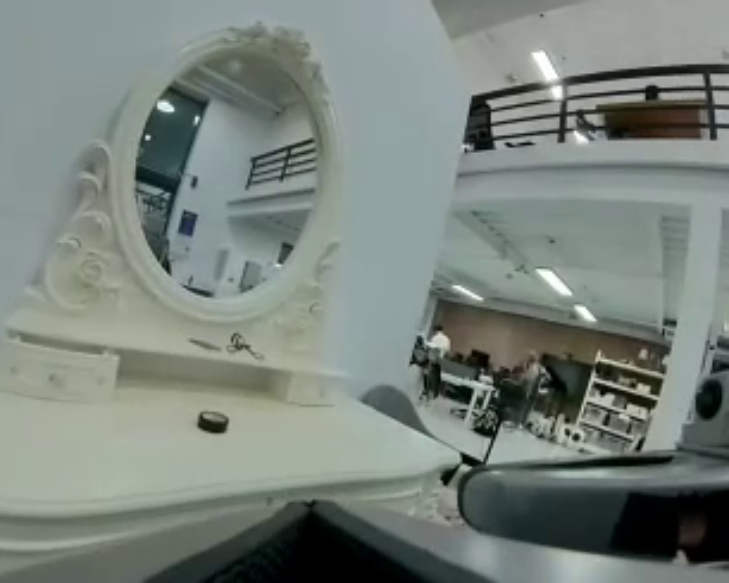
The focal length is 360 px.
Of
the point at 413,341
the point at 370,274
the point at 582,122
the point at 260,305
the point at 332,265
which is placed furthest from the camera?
the point at 582,122

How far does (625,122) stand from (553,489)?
4252 mm

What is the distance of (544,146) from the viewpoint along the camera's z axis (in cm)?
333.3

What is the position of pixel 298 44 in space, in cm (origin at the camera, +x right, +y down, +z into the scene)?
(-13.9, -59.4, 76.9)

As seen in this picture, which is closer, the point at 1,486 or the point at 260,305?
the point at 1,486

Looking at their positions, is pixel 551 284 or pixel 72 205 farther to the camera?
pixel 551 284

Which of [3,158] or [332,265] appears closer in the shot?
[3,158]

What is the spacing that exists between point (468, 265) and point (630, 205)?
8.237ft

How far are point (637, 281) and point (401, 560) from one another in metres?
6.011

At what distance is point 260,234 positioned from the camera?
85.2 cm

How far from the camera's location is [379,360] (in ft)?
3.877

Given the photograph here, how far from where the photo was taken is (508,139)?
3899 millimetres

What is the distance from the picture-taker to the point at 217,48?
2.166 ft

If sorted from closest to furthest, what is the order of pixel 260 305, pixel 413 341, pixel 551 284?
pixel 260 305, pixel 413 341, pixel 551 284

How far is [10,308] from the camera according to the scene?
1.553 feet

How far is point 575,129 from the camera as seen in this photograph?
3220mm

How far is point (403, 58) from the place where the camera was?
110.9cm

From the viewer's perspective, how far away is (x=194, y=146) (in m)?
0.703

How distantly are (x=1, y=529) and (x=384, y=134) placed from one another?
118.8 cm

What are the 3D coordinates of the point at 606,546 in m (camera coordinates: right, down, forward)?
(0.076, 0.073, 0.084)

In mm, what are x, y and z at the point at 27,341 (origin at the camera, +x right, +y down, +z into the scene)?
(-494, 63, 391)

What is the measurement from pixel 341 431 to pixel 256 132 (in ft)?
2.346

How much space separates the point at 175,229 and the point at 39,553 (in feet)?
2.067
